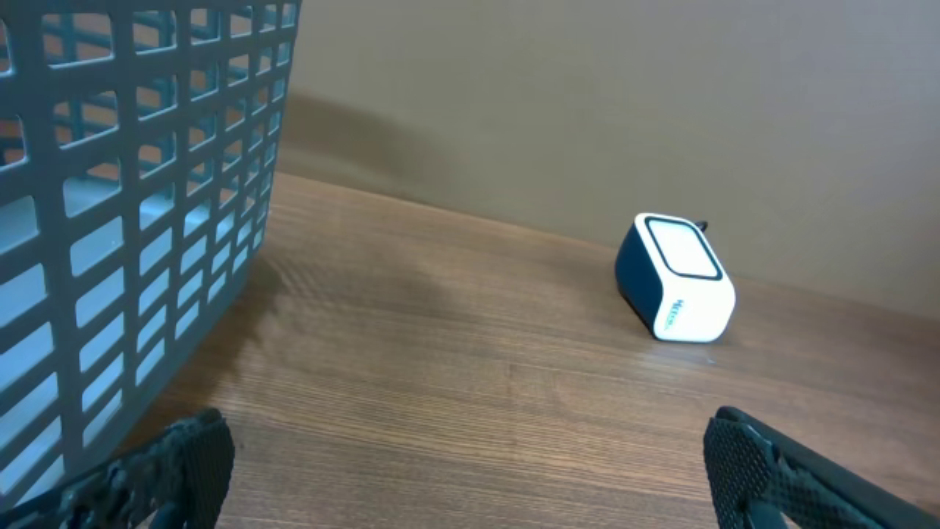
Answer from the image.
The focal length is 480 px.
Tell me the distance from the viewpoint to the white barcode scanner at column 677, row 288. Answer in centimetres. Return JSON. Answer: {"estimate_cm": 45.4}
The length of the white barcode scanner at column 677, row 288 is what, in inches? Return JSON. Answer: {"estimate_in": 5.6}
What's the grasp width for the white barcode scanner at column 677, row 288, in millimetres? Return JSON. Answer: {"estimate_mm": 99}
